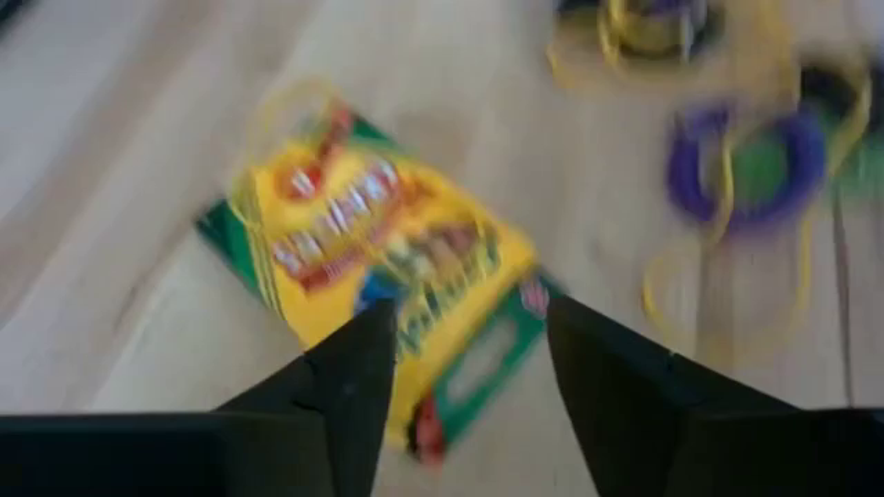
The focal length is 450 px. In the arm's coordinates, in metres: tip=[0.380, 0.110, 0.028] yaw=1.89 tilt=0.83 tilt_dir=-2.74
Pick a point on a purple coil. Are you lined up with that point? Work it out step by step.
Purple coil: pixel (700, 126)
Where the gripper would land if lowered vertically: (483, 359)
Error right in the image ≈ 0.083 m
Error up in the image ≈ 0.083 m
Image right, in the arm's axes = (cos(yaw), sin(yaw)) = (cos(1.89), sin(1.89)) = (-0.314, 0.949)
Image up, in the arm's axes = (-sin(yaw), cos(yaw)) = (-0.949, -0.314)
Move = error right × image right + error up × image up = 0.083 × (-0.314, 0.949) + 0.083 × (-0.949, -0.314) = (-0.105, 0.053) m
Goal = tip + move = (0.380, 0.110) + (-0.105, 0.053) = (0.275, 0.163) m
Distance to move = √((-0.105)² + 0.053²) = 0.118 m
Lined up (within 0.02 m)? 0.118 ≥ 0.02, so no
